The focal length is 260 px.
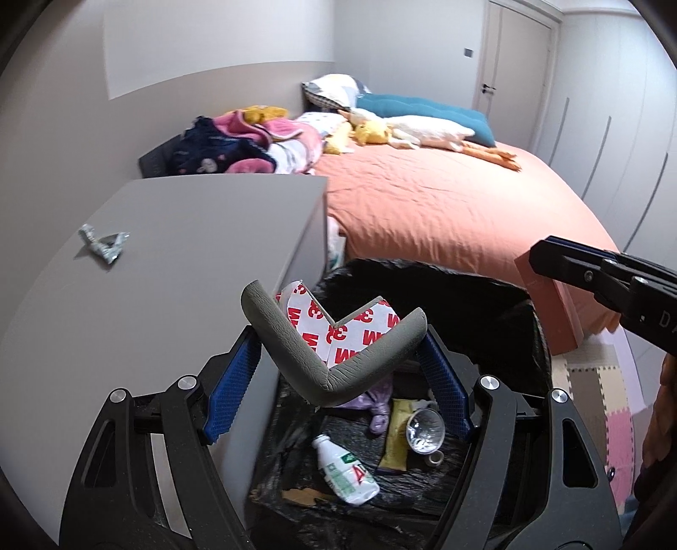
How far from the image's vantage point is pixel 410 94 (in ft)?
7.400

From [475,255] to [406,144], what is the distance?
839mm

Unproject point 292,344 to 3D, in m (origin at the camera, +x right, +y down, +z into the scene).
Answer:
(-0.018, 0.027, 0.092)

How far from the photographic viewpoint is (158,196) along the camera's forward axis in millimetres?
380

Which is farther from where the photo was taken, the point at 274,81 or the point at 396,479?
the point at 274,81

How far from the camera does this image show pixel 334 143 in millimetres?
1222

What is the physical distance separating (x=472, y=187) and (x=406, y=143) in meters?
0.496

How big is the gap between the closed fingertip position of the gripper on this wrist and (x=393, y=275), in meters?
0.275

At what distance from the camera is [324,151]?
1.196m

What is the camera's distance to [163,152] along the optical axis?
1.754 feet

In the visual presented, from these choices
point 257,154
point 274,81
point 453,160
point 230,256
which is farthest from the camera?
point 453,160

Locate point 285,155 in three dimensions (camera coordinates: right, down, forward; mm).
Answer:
(-169, -349, 736)

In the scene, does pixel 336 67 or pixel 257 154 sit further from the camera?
pixel 336 67

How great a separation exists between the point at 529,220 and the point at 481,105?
221.2 centimetres

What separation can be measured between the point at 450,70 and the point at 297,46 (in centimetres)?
177.4

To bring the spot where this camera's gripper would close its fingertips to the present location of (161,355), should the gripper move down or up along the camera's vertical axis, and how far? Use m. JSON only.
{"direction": "down", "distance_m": 0.040}

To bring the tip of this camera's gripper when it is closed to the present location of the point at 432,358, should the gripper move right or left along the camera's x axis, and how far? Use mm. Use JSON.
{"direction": "right", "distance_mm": 36}

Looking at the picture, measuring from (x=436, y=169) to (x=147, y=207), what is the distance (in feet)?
3.881

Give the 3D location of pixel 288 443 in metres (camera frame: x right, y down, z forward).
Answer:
(-0.063, 0.207, 0.258)

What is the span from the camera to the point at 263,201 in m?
0.349

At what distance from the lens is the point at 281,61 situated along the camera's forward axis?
3.493ft

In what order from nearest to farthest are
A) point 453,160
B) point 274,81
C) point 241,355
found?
point 241,355 < point 274,81 < point 453,160

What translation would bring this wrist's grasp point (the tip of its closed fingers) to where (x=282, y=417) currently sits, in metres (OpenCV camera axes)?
(-0.062, 0.122, 0.111)

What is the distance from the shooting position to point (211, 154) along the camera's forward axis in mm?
542

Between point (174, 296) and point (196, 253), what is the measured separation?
2.55 inches

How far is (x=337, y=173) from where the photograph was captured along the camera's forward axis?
1.043 m

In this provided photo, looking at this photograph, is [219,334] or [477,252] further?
[477,252]
